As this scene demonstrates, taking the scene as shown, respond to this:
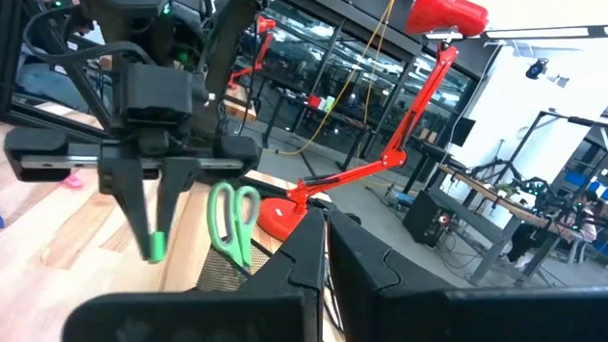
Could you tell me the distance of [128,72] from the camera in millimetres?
216

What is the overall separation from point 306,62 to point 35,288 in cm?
416.4

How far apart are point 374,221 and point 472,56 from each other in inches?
114.36

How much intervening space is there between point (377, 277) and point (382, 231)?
11.008ft

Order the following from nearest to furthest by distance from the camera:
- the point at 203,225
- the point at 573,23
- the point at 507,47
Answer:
the point at 203,225 → the point at 573,23 → the point at 507,47

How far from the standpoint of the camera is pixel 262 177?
0.830 metres

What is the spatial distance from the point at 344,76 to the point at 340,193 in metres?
1.626

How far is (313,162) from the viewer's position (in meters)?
4.420

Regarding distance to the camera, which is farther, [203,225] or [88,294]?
[203,225]

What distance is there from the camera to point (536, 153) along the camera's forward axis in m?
3.817

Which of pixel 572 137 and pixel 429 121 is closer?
pixel 572 137

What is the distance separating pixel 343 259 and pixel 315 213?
0.065ft

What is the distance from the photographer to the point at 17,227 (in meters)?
0.370

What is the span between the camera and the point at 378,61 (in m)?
4.283

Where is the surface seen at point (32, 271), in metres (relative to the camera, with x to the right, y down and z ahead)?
(-0.288, 0.106, 0.328)

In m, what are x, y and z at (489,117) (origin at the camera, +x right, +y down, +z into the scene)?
(2.556, -0.745, 4.299)

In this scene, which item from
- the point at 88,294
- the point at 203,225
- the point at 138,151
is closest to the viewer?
the point at 138,151

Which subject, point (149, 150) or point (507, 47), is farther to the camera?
point (507, 47)

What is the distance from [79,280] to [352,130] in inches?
173.93

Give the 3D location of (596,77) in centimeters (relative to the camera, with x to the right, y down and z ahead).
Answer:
(339.3, -108.1, 359.8)

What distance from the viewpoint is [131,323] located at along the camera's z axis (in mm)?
35

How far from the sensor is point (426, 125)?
178.24 inches

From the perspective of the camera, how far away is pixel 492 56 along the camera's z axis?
4404 mm
